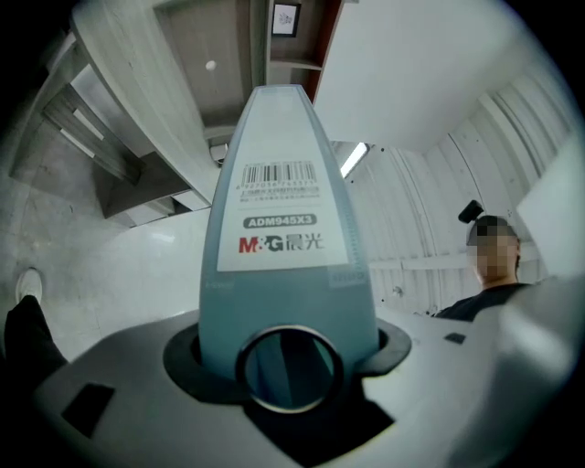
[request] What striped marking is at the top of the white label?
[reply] A barcode
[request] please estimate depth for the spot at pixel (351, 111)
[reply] ~0.72 meters
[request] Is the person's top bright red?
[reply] No, it's black.
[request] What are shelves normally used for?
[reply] Storing or displaying things
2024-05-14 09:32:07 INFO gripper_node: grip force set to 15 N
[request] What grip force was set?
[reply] 15 N
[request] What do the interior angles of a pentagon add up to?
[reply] The interior angles of a pentagon add up to 540 degrees.
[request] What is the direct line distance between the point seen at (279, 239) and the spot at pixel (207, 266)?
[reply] ~0.04 meters
